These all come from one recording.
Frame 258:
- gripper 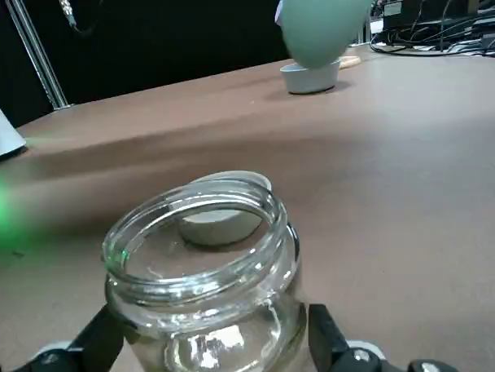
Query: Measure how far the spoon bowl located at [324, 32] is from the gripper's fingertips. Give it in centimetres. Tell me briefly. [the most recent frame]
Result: It's 35.2 centimeters.
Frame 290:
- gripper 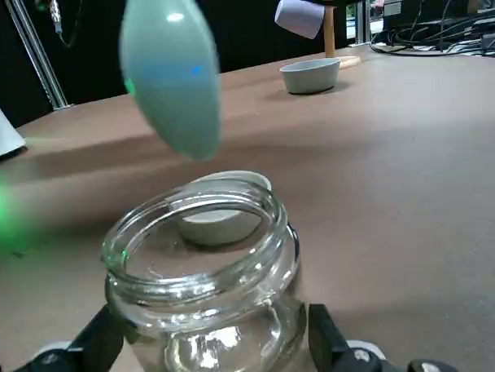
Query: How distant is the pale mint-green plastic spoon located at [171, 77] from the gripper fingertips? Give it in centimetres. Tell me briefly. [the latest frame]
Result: The pale mint-green plastic spoon located at [171, 77] is 13.2 centimeters away.
